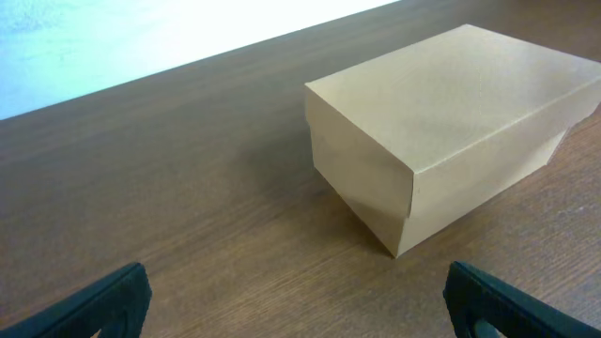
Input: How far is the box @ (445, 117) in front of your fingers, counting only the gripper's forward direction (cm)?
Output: Approx. 13.5 cm.
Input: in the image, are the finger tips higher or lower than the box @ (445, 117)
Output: Lower.
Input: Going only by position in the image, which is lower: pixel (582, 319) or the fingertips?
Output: Pixel (582, 319).
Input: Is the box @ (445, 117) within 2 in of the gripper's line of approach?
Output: Nope.
